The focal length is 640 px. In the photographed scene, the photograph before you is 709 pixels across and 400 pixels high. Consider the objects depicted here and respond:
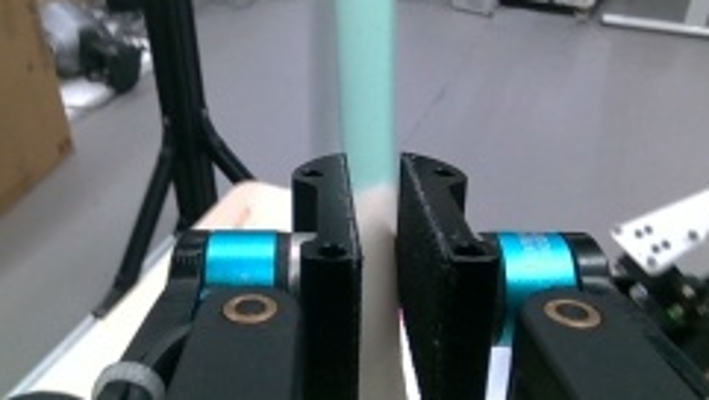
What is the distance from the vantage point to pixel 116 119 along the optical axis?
2.21 metres

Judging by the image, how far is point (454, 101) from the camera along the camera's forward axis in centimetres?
233.5

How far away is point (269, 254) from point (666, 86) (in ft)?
8.81

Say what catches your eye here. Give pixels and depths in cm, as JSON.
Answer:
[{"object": "green stick", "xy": [366, 33], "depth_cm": 11.9}]

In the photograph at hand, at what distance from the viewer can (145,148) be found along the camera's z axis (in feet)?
6.68

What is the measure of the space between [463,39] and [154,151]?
1490 millimetres

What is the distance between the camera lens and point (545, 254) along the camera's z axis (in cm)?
8.5

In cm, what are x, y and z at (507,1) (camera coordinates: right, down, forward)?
(75.2, -98.7, 318.8)

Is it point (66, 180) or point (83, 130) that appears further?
point (83, 130)

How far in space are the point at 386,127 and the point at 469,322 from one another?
42 mm

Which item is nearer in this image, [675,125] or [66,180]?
[66,180]

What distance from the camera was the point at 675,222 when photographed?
0.44 m

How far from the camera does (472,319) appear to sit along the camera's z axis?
81mm

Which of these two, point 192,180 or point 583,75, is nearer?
point 192,180

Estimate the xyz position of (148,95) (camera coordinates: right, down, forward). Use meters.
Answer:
(-0.781, -0.396, 2.357)

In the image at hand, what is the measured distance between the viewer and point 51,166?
1904mm

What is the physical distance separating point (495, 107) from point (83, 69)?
1.56 metres

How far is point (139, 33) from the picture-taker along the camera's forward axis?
103.32 inches
